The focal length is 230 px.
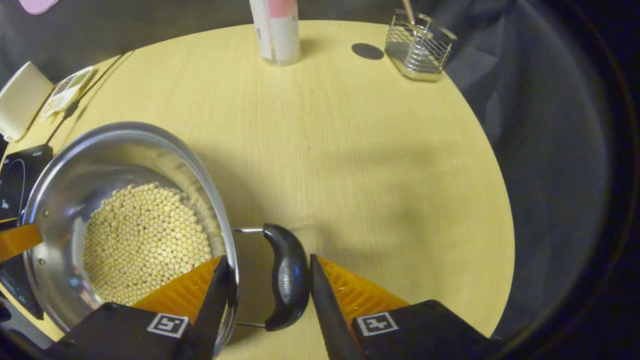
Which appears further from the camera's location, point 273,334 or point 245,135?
point 245,135

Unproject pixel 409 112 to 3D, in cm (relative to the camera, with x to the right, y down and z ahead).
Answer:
(12.9, -10.3, 28.9)

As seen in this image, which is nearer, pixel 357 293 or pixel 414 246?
pixel 357 293

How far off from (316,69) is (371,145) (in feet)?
0.534

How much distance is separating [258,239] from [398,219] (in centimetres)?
14.3

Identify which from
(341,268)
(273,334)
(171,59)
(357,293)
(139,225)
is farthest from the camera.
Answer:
(171,59)

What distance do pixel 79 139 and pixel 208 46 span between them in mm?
314

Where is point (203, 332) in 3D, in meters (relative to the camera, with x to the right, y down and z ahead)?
(-0.042, 0.073, 0.064)

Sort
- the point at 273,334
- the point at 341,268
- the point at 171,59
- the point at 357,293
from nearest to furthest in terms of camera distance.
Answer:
the point at 357,293, the point at 341,268, the point at 273,334, the point at 171,59

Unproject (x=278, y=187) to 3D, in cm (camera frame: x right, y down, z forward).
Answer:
(-4.1, 0.9, 22.6)

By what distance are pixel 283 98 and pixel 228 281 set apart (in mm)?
247

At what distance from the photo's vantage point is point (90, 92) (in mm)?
253

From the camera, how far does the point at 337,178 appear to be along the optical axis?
0.238 m

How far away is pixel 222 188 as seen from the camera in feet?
0.716

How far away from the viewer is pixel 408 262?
0.684 ft

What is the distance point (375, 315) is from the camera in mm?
76

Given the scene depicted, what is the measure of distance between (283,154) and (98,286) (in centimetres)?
29.5

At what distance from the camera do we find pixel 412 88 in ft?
1.031

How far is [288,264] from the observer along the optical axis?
4.99 inches

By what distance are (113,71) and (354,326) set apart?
60.0 cm

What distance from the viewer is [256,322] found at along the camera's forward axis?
168 mm

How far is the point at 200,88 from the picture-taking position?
272mm

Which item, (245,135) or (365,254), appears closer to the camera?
(365,254)
